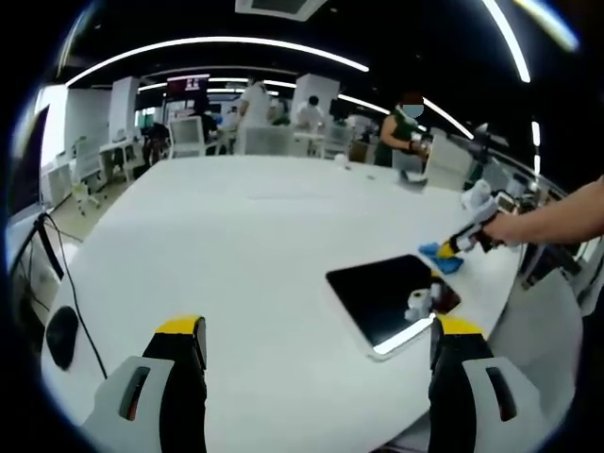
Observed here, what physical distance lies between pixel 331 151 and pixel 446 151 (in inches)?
86.99

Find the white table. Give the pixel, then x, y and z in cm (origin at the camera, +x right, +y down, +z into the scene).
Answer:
(245, 255), at (-11.3, 4.1, 32.4)

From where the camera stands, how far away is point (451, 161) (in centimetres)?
119.1

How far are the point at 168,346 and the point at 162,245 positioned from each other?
316 mm

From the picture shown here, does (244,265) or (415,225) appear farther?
(415,225)

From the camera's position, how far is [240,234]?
374mm

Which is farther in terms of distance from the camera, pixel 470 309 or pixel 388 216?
pixel 388 216

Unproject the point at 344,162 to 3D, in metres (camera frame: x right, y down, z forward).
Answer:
(0.188, -0.399, 1.126)

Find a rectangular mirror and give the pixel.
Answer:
(388, 299)

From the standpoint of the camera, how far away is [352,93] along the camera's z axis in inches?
177.84

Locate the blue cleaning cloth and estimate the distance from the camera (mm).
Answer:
[442,262], 378 mm

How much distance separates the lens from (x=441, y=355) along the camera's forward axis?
0.06m

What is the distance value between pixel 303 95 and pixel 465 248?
17.692 feet

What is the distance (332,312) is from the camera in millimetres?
252

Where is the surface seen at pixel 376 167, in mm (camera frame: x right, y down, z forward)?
(459, -459, 1362)

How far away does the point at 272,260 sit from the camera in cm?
32.4

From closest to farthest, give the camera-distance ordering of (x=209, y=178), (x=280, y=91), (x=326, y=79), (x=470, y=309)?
(x=470, y=309) → (x=209, y=178) → (x=326, y=79) → (x=280, y=91)

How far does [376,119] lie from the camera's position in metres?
4.64

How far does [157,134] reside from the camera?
7.967 feet

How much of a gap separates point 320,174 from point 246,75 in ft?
17.29
